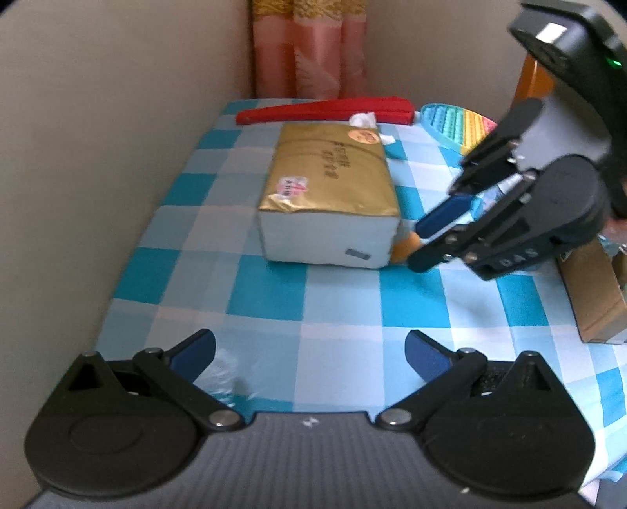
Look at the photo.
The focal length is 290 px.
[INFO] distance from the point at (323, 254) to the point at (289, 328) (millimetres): 61
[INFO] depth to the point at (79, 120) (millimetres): 142
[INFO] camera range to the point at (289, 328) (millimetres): 200
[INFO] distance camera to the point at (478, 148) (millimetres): 177
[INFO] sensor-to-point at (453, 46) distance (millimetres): 790
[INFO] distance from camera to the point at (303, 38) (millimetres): 426
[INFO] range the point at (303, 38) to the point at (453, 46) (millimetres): 793
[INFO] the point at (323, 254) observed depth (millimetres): 221
